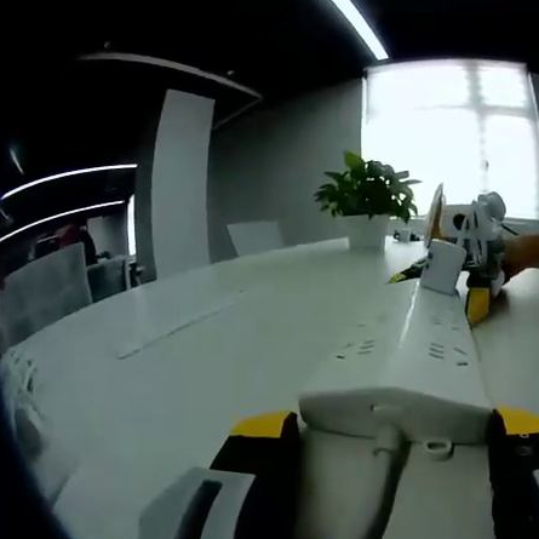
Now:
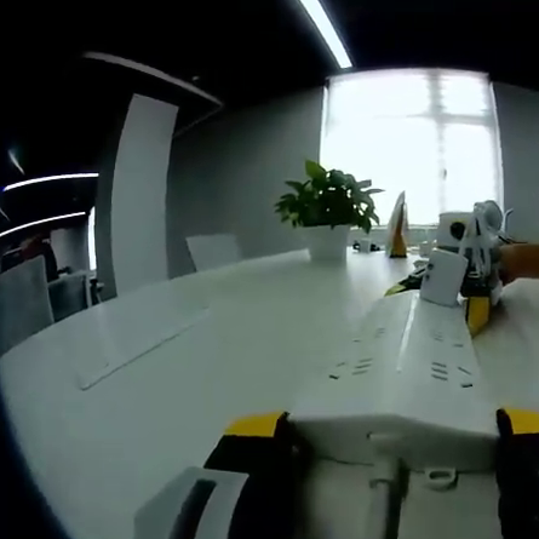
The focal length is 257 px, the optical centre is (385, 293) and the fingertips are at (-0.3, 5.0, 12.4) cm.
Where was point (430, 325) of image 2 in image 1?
[430, 310]
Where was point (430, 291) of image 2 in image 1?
[430, 279]
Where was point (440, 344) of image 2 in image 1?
[438, 327]
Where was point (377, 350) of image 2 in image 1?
[380, 333]
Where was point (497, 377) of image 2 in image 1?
[495, 367]
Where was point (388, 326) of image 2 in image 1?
[391, 311]
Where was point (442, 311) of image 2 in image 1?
[442, 299]
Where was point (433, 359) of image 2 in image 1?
[431, 340]
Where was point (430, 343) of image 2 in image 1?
[429, 326]
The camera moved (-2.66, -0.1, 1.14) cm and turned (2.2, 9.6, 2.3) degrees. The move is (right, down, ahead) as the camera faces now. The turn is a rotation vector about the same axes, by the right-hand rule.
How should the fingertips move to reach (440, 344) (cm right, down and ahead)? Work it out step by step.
In image 1: (438, 327)
Lens distortion: small
Corrected for the turn = (438, 327) rotated by (-2.2, -9.6, -2.3) degrees = (396, 335)
Parallax in x = 396 - 440 = -44 px
Pixels from centre = 396 - 385 = 11 px
Depth = (focal length · move right - pixels from centre · move ahead) / parallax = (257 · (-2.66) - 11 · 1.14) / (-44) = (-683.62 - 12.54) / (-44) = -696.16 / (-44) = 15.8 cm
Right of the camera = (x - centre x) · depth / focal length = (440 - 385) · 15.8 / 257 = 3.4 cm
Down from the camera = (y - centre y) · depth / focal length = (344 - 293) · 15.8 / 257 = 3.1 cm
From the fingertips = (right, down, depth) - fingertips = (3.4, 3.1, 15.8) - (-0.3, 5.0, 12.4) = (3.7, -1.9, 3.4) cm
If I closed now, would that point be between the fingertips? no
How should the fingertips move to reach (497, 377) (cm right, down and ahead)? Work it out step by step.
In image 1: (495, 367)
Lens distortion: noticeable, but triangulation still works here
Corrected for the turn = (495, 367) rotated by (-2.2, -9.6, -2.3) degrees = (451, 370)
Parallax in x = 451 - 497 = -46 px
Pixels from centre = 451 - 385 = 66 px
Depth = (focal length · move right - pixels from centre · move ahead) / parallax = (257 · (-2.66) - 66 · 1.14) / (-46) = (-683.62 - 75.24) / (-46) = -758.86 / (-46) = 16.5 cm
Right of the camera ≈ 8.1 cm
Down from the camera ≈ 6.0 cm
From the fingertips = (right, down, depth) - fingertips = (8.1, 6.0, 16.5) - (-0.3, 5.0, 12.4) = (8.4, 1.0, 4.1) cm
If I closed now, would that point be between the fingertips? no
